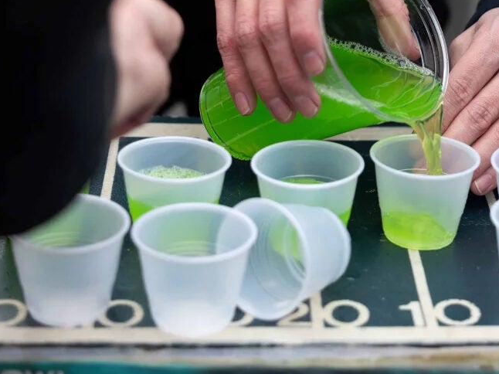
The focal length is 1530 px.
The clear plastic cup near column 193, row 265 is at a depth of 75 cm.
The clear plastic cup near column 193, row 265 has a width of 7 cm.
